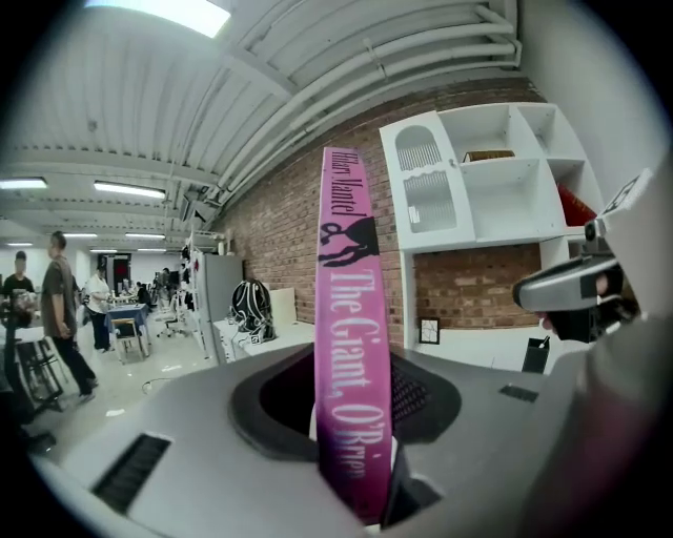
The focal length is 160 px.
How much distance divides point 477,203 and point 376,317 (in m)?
0.946

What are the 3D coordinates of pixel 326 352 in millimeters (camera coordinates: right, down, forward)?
(-7, 42, 73)

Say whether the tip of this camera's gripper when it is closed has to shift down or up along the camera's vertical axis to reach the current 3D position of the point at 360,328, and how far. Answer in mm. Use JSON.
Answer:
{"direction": "up", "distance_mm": 23}

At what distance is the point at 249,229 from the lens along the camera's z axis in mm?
1953

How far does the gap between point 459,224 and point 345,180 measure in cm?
59.3

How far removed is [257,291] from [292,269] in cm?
40.6

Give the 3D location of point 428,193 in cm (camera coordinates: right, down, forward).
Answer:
(35.8, -30.1, 56.2)

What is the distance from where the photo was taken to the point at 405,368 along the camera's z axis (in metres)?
0.067

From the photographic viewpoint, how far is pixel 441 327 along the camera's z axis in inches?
31.51

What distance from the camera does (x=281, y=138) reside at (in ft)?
3.999

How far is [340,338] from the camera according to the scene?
7.5cm

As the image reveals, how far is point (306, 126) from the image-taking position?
1.161 metres

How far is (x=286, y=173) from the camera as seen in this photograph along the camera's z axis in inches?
60.25

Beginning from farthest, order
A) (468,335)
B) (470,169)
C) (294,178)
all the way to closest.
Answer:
(294,178)
(468,335)
(470,169)

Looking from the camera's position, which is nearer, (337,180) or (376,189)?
(337,180)

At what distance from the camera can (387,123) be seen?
921 millimetres

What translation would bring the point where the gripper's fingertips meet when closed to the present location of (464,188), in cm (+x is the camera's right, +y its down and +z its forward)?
(46.2, -35.5, 36.5)

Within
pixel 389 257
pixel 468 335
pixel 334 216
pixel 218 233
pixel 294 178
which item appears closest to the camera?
pixel 334 216

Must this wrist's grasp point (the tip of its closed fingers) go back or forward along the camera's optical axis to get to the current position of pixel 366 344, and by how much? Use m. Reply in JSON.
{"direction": "back", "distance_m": 0.036}

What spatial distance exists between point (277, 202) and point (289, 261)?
69.7 cm

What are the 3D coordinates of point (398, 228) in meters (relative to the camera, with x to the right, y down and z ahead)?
(0.242, -0.165, 0.630)

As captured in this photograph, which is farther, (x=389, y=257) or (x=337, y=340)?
(x=389, y=257)

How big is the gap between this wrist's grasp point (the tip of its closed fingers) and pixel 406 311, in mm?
602

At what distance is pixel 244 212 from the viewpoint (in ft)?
6.799

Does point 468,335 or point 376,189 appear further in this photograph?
point 376,189

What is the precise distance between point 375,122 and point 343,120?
355 millimetres

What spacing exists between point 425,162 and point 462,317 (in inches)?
31.99
